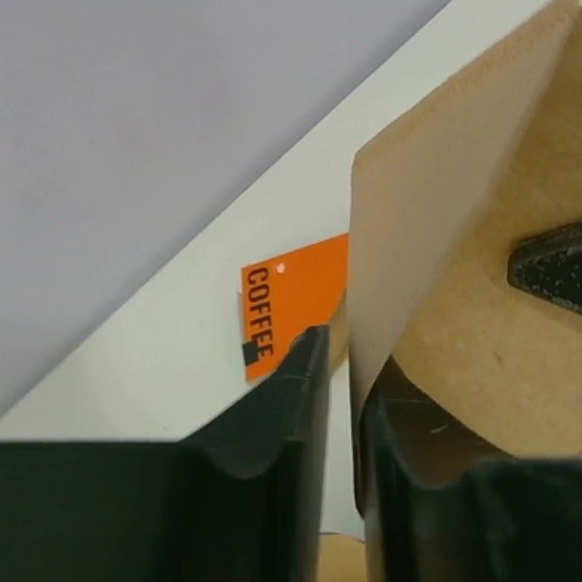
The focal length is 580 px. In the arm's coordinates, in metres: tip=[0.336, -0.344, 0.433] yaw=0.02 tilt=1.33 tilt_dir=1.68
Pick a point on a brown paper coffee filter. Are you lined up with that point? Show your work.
Brown paper coffee filter: pixel (334, 575)
Spot straight below the gripper: (510, 487)
Offset right in the picture ≈ -0.078 m
Offset up in the picture ≈ -0.061 m
Picture right, in the arm's axes = (cos(yaw), sin(yaw)) = (cos(0.02), sin(0.02)) = (1.000, 0.020)
Picture up, in the arm's axes = (-sin(yaw), cos(yaw)) = (-0.020, 1.000)
Move = offset right × picture right + offset up × picture up = -0.078 × (1.000, 0.020) + (-0.061) × (-0.020, 1.000) = (-0.077, -0.063) m
New position = tip + move = (0.336, -0.344) + (-0.077, -0.063) = (0.259, -0.407) m
Length of the move = √((-0.077)² + (-0.063)²) = 0.099 m
Lined up (within 0.02 m)? 0.099 ≥ 0.02, so no
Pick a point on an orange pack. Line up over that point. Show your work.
Orange pack: pixel (293, 291)
Spot straight below the gripper: (510, 487)
Offset right in the picture ≈ -0.180 m
Offset up in the picture ≈ 0.183 m
Picture right, in the arm's axes = (cos(yaw), sin(yaw)) = (cos(0.02), sin(0.02)) = (1.000, 0.020)
Picture up, in the arm's axes = (-sin(yaw), cos(yaw)) = (-0.020, 1.000)
Move = offset right × picture right + offset up × picture up = -0.180 × (1.000, 0.020) + 0.183 × (-0.020, 1.000) = (-0.184, 0.179) m
New position = tip + move = (0.336, -0.344) + (-0.184, 0.179) = (0.152, -0.165) m
Length of the move = √((-0.184)² + 0.179²) = 0.257 m
Lined up to begin with (within 0.02 m)? 0.257 ≥ 0.02, so no
